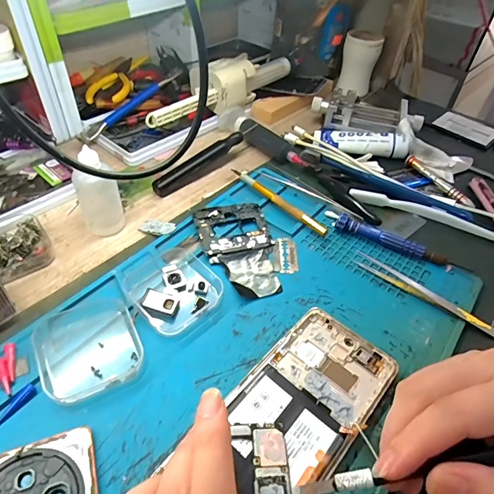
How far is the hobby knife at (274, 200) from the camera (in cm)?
38.4
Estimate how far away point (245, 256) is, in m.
0.341
